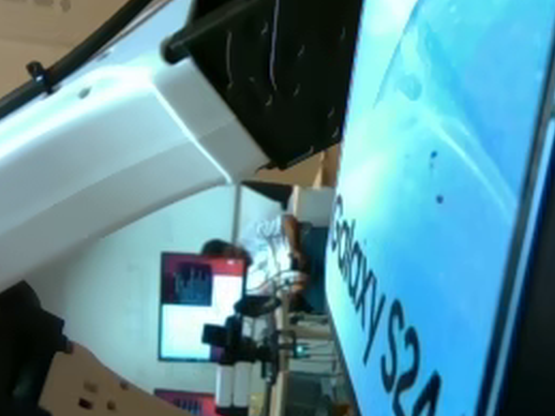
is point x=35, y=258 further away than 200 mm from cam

yes

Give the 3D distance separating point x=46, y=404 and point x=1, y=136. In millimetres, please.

150 mm

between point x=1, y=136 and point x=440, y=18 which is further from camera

point x=1, y=136

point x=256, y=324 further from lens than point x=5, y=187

yes

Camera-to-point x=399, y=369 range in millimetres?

66 mm

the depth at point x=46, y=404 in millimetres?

361 mm

